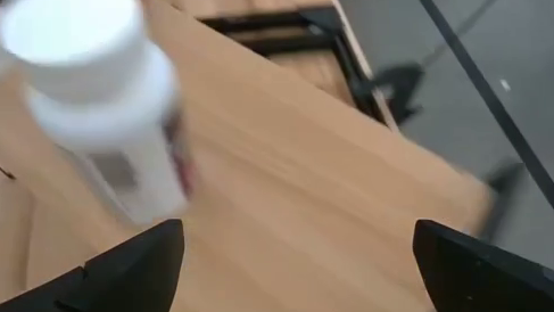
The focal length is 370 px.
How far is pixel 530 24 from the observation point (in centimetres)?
192.7

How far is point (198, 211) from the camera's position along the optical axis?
242mm

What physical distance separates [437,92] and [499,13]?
2.392 feet

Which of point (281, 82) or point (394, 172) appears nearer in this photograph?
point (394, 172)

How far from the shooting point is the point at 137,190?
0.642 ft

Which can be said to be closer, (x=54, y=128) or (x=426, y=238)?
(x=426, y=238)

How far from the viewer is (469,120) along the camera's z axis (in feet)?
5.126

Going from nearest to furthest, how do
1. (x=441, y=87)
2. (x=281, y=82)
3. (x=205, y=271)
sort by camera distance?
(x=205, y=271) < (x=281, y=82) < (x=441, y=87)

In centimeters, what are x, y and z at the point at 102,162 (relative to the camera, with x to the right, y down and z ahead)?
(-8.0, 0.3, 16.7)

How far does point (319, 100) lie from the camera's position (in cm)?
29.6

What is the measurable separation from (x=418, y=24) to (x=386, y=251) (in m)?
1.900

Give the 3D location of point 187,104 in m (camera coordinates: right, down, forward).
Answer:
(-0.070, -0.040, 0.287)

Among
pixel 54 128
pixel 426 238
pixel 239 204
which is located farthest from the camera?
pixel 239 204

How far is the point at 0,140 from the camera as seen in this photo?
26.2cm

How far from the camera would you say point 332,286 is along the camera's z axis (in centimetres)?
22.1

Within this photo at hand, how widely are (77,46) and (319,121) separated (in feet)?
0.613

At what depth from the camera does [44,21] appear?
0.134 m

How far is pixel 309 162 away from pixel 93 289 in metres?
0.211

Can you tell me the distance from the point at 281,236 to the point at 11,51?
0.169 m

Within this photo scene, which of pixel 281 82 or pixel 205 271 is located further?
pixel 281 82

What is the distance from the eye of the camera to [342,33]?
0.528 m

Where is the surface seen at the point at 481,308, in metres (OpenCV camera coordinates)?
(0.044, 0.032, 0.079)

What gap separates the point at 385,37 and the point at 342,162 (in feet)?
5.637
